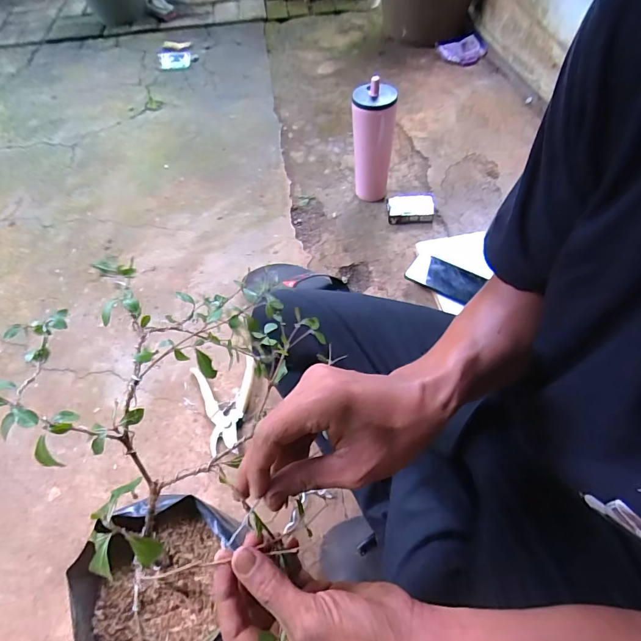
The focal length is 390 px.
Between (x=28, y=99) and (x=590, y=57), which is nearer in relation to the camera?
(x=590, y=57)

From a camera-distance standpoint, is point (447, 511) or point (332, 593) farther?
point (447, 511)

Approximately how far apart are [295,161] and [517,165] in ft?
1.78

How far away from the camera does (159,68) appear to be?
1374 millimetres

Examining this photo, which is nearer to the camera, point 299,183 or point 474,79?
point 299,183

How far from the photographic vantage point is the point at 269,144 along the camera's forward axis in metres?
1.03

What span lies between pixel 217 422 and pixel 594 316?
1.644 ft

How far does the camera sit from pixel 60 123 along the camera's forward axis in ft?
3.86

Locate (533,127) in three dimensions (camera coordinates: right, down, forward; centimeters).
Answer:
(58.4, -52.7, 107.1)

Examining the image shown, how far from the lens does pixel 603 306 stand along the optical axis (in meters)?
0.25

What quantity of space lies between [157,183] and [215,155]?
0.532 feet

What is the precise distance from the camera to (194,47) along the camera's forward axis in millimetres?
1499

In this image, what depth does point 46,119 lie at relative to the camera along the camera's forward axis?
1.20 metres

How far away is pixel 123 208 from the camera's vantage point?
912mm

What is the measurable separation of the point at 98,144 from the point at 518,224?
3.824ft

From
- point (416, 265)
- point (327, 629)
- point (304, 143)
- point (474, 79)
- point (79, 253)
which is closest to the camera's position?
point (327, 629)

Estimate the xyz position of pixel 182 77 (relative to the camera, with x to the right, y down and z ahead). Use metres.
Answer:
(-0.462, -0.815, 1.314)

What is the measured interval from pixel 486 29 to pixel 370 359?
4.477ft

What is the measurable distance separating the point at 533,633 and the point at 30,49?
2301 millimetres

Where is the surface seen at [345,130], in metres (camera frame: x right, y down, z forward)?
(0.069, -0.518, 1.070)

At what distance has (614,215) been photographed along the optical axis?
8.86 inches

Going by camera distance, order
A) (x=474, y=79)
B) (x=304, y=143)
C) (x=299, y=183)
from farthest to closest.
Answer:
(x=474, y=79)
(x=304, y=143)
(x=299, y=183)

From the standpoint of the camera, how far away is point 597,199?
230mm
